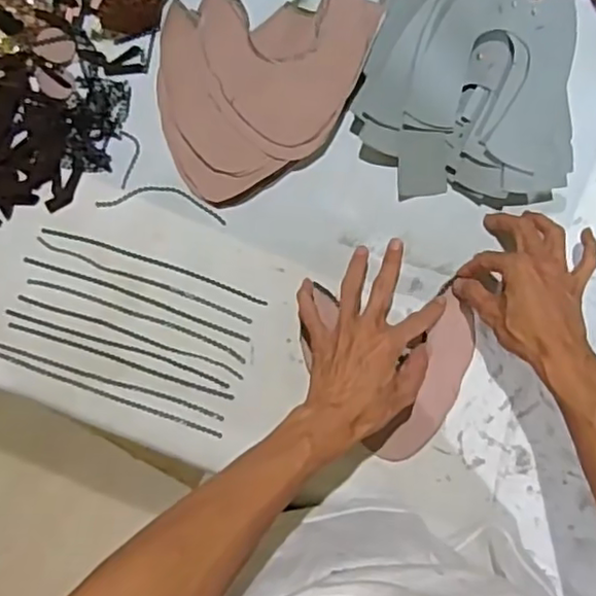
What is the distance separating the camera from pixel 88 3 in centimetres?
65.0

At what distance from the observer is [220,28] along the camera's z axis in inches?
25.32

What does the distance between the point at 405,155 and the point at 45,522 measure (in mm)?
1356

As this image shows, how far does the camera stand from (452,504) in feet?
2.033

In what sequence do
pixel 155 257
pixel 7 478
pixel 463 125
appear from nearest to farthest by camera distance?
pixel 463 125 < pixel 155 257 < pixel 7 478

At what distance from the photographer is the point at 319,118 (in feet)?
2.058

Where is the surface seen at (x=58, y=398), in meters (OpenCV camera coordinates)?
(-0.235, 0.097, 0.675)

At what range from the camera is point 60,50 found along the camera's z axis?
674mm

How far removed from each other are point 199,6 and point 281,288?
0.297 m

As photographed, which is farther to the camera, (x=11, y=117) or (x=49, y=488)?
(x=49, y=488)

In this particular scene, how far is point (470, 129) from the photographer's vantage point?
0.595m

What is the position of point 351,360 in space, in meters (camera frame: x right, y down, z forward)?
(0.047, 0.052, 0.551)

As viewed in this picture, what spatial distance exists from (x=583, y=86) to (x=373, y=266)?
27.7 centimetres

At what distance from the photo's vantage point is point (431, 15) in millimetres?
574

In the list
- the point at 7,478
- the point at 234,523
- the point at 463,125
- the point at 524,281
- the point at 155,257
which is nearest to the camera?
the point at 234,523

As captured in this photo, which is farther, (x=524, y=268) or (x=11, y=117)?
(x=11, y=117)

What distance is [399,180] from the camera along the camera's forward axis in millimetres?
629

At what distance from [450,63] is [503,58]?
49 millimetres

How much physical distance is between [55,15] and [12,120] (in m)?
0.116

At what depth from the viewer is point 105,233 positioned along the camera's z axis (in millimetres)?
668

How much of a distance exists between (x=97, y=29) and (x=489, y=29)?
15.62 inches

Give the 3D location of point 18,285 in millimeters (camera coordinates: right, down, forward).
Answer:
(-279, -15, 677)

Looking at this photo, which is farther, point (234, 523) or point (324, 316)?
point (324, 316)
